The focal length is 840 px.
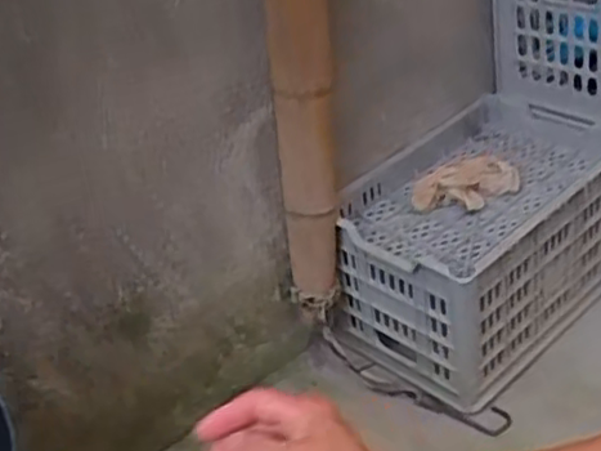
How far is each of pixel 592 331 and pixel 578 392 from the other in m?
0.10

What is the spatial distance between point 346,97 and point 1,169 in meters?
0.50

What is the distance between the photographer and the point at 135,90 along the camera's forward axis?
1.01 m

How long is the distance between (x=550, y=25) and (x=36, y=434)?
1.00 meters

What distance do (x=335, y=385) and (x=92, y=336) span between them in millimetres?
410

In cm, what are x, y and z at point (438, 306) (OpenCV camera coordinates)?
(18.9, 11.0, 115.1)

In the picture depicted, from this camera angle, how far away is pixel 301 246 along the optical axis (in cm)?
122.0

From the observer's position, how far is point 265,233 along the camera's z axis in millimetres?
1218

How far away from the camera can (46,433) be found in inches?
41.70

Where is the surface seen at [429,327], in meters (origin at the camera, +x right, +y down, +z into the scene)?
(0.184, 0.146, 1.201)

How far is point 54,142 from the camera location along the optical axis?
37.83 inches

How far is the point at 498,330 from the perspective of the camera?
1.19m

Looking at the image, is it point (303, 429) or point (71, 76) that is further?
point (71, 76)

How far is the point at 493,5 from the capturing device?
4.556 feet

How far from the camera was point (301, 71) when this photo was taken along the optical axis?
3.576ft

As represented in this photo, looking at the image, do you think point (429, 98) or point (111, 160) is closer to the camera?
point (111, 160)

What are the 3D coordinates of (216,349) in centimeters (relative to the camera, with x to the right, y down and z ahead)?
(-12.3, 18.2, 123.2)

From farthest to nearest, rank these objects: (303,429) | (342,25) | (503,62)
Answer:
(503,62) > (342,25) > (303,429)

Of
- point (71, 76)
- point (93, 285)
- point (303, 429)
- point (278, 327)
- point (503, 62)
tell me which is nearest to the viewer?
point (303, 429)

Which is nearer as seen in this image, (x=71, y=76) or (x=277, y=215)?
(x=71, y=76)

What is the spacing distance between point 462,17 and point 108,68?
65.2 centimetres

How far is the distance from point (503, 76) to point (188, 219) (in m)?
0.65

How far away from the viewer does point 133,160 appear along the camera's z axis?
104.5 cm
